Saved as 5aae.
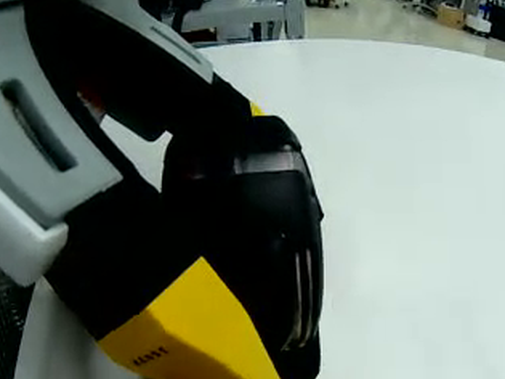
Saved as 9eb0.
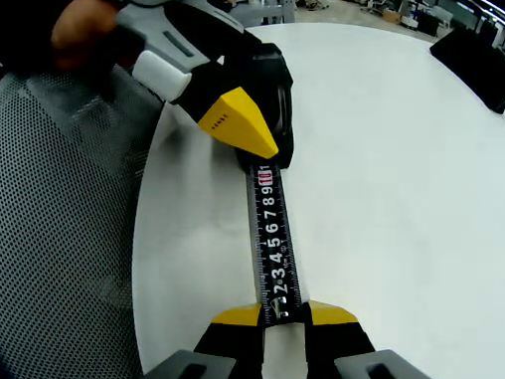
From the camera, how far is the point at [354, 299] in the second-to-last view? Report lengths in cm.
I'd say 14.9 centimetres.
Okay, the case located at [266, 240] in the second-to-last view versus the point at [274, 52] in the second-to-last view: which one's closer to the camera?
The case located at [266, 240] in the second-to-last view is nearer the lens.
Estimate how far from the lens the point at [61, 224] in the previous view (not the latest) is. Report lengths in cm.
About 5.8 centimetres from the camera.
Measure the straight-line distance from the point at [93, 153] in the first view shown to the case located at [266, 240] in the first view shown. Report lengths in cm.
Around 4.6 centimetres.
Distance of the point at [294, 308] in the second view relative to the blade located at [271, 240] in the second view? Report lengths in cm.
Roughly 4.6 centimetres.
